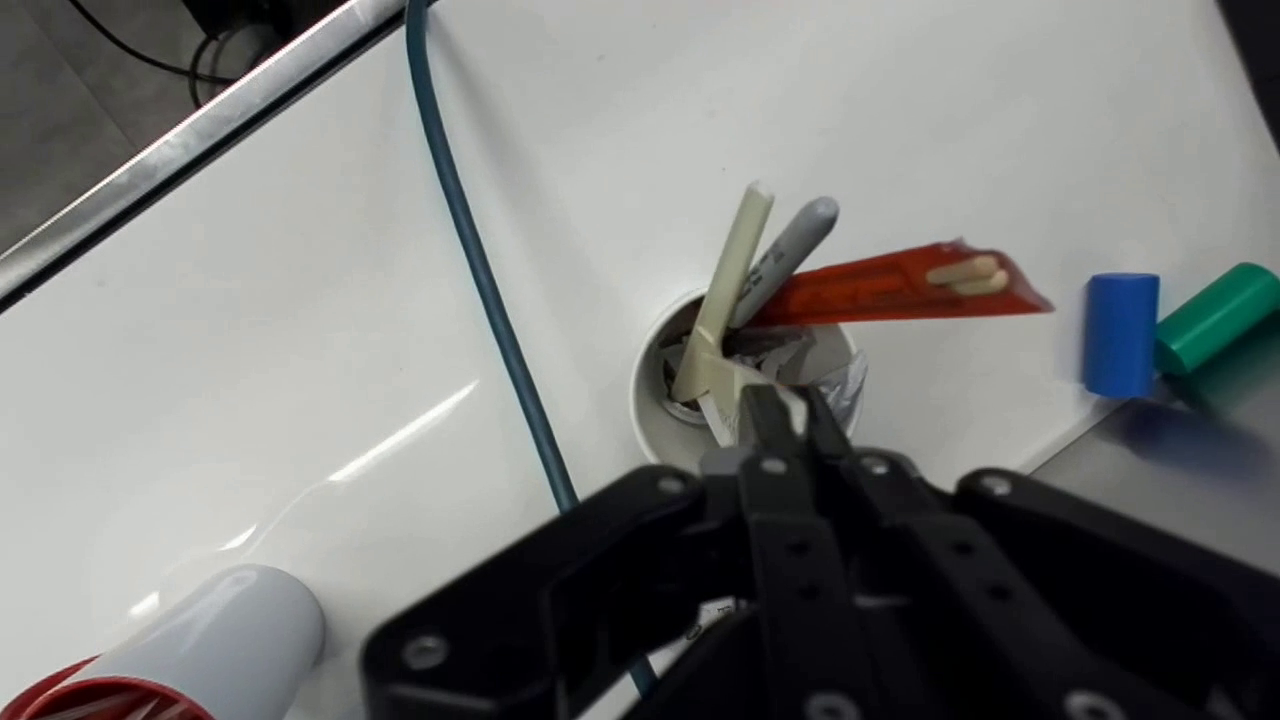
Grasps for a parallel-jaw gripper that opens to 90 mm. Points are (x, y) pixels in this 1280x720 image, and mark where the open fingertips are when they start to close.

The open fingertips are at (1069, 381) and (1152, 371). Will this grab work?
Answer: No

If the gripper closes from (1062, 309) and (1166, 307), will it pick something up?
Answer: Yes

